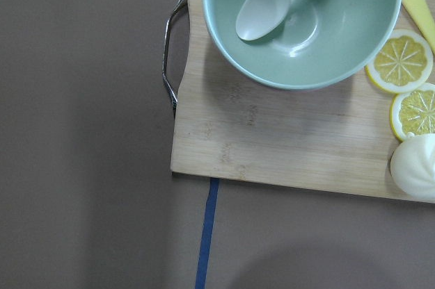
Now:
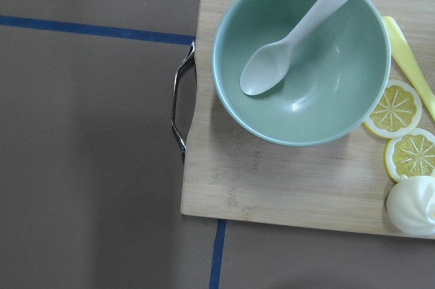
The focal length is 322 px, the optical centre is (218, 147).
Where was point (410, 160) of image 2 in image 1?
[418, 117]
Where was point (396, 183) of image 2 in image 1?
[402, 141]
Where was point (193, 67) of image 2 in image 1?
[186, 14]
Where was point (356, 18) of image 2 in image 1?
out of view
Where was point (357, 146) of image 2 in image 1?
[361, 102]
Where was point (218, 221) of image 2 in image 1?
[210, 180]
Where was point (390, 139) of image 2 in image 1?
[397, 95]
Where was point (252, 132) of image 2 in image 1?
[246, 73]
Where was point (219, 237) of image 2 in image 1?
[211, 198]
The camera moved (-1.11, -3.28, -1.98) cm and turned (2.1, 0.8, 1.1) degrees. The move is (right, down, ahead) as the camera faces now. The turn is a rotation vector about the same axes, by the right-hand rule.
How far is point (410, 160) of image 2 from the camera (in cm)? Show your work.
Match in image 1: (418, 117)
Lens distortion: small
Corrected for the turn = (418, 117) rotated by (-2.1, -0.8, -1.1) degrees = (411, 125)
Disparity in y = 125 - 160 = -35 px
Pixels from centre = 125 - 147 = -22 px
Depth = (focal length · move down - pixels from centre · move ahead) / disparity = (322 · (-3.28) - (-22) · (-1.98)) / (-35) = (-1056.16 - 43.56) / (-35) = -1099.72 / (-35) = 31.4 cm
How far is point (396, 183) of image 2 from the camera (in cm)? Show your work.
Match in image 1: (402, 141)
Lens distortion: small
Corrected for the turn = (402, 141) rotated by (-2.1, -0.8, -1.1) degrees = (396, 149)
Disparity in y = 149 - 183 = -34 px
Pixels from centre = 149 - 147 = 2 px
Depth = (focal length · move down - pixels from centre · move ahead) / disparity = (322 · (-3.28) - 2 · (-1.98)) / (-34) = (-1056.16 - (-3.96)) / (-34) = -1052.2 / (-34) = 30.9 cm
